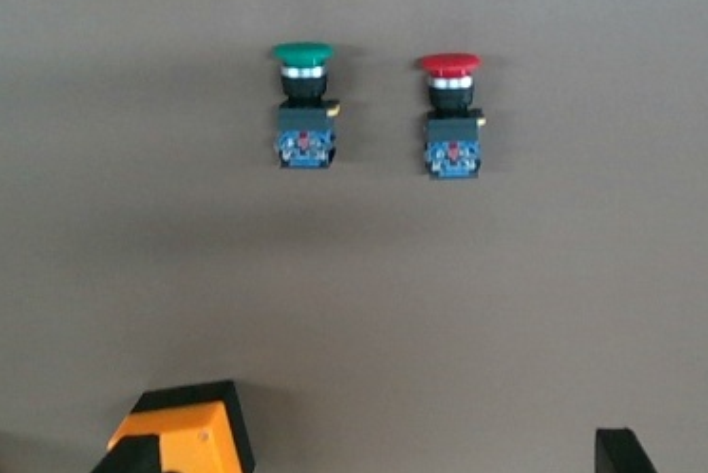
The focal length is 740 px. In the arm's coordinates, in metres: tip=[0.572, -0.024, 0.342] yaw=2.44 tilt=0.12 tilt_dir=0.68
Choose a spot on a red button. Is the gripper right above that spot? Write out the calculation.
Red button: pixel (452, 113)
Spot straight below the gripper: (417, 145)
Offset right in the image ≈ 0.024 m
Offset up in the image ≈ 0.026 m
Image right, in the arm's axes = (cos(yaw), sin(yaw)) = (cos(2.44), sin(2.44)) = (-0.764, 0.645)
Image up, in the arm's axes = (-sin(yaw), cos(yaw)) = (-0.645, -0.764)
Move = offset right · image right + offset up · image up = 0.024 · (-0.764, 0.645) + 0.026 · (-0.645, -0.764) = (-0.035, -0.004) m
Target = tip + move = (0.572, -0.024) + (-0.035, -0.004) = (0.537, -0.028) m
Distance to move = √((-0.035)² + (-0.004)²) = 0.035 m
Lined up (within 0.02 m)? 0.035 ≥ 0.02, so no
